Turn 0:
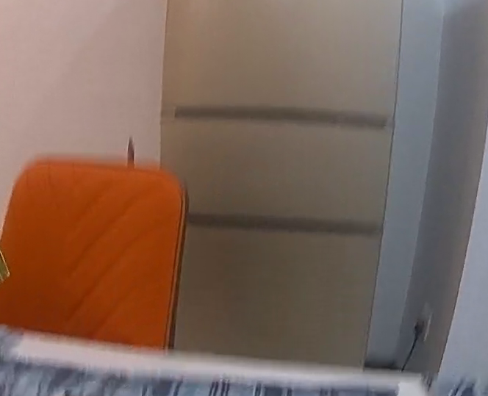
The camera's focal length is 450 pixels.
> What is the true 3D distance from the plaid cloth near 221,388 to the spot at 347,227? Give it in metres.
about 0.691 m
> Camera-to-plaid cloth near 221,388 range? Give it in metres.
about 0.373 m
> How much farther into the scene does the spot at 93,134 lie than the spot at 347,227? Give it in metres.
about 0.555 m
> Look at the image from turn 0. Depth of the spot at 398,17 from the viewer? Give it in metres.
about 0.914 m
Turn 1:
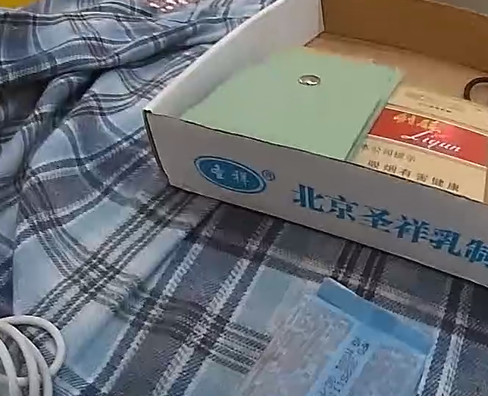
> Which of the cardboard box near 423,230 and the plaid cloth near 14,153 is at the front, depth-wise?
the cardboard box
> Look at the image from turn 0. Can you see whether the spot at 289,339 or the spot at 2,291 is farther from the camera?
the spot at 289,339
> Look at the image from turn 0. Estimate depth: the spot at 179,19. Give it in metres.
about 0.966 m
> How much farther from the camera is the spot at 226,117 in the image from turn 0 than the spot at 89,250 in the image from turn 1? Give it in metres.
0.811 m
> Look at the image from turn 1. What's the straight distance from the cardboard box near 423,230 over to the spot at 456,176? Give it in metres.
about 0.030 m
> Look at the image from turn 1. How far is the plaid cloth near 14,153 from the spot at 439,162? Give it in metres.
about 0.197 m
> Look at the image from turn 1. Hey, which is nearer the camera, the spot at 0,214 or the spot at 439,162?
the spot at 439,162
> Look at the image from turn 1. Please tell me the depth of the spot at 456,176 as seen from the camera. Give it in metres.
about 0.156 m
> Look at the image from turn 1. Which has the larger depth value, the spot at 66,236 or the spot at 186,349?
the spot at 66,236
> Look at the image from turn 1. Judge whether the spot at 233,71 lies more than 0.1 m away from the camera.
yep
